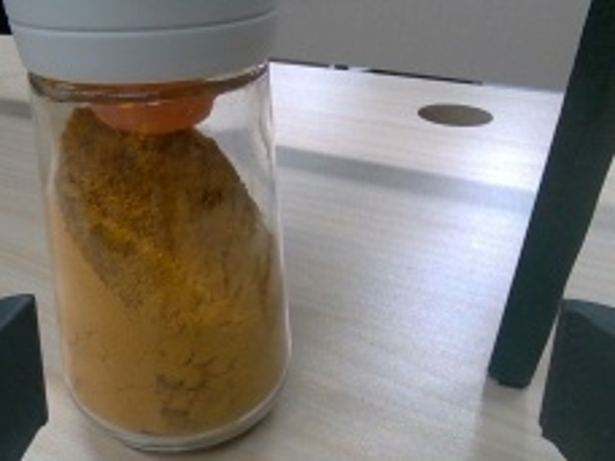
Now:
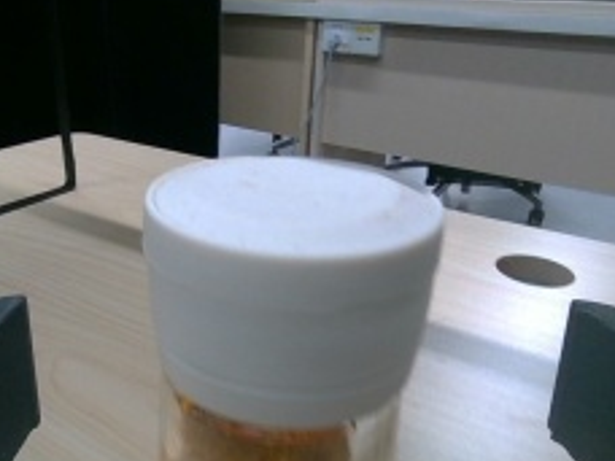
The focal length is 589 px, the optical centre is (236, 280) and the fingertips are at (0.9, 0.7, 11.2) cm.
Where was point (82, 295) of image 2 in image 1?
[4, 163]
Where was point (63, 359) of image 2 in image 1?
out of view
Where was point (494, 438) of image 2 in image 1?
[415, 240]
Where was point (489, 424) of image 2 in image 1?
[409, 231]
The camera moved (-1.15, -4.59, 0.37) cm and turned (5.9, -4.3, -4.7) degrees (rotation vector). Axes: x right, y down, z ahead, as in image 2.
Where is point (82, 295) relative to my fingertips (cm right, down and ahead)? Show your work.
In image 1: (4, 163)
Lens distortion: small
Corrected for the turn = (4, 163) rotated by (-5.9, 4.3, 4.7) degrees = (64, 211)
Parallax in y = 211 − 295 = -84 px
Pixels from centre = 211 − 280 = -69 px
Depth = (focal length × move down − pixels from centre × move ahead) ÷ parallax = (589 × (-4.59) − (-69) × 0.37) ÷ (-84) = (-2703.51 − (-25.53)) ÷ (-84) = -2677.98 ÷ (-84) = 31.9 cm
Right of the camera = (x − centre x) × depth ÷ focal length = (82 − 236) × 31.9 ÷ 589 = -8.3 cm
Down from the camera = (y − centre y) × depth ÷ focal length = (295 − 280) × 31.9 ÷ 589 = 0.8 cm
From the fingertips = (right, down, depth) − fingertips = (-8.3, 0.8, 31.9) − (0.9, 0.7, 11.2) = (-9.2, 0.1, 20.7) cm
If I closed now, would that point be between the fingertips? no
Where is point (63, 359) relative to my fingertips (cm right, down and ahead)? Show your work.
In image 1: out of view, so can't triangulate
Depth ≈ 26.3 cm
Right of the camera = (x − centre x) × depth ÷ focal length = (63 − 236) × 26.3 ÷ 589 = -7.7 cm
Down from the camera = (y − centre y) × depth ÷ focal length = (359 − 280) × 26.3 ÷ 589 = 3.5 cm
From the fingertips = (right, down, depth) − fingertips = (-7.7, 3.5, 26.3) − (0.9, 0.7, 11.2) = (-8.6, 2.8, 15.1) cm
If I closed now, would that point be between the fingertips? no
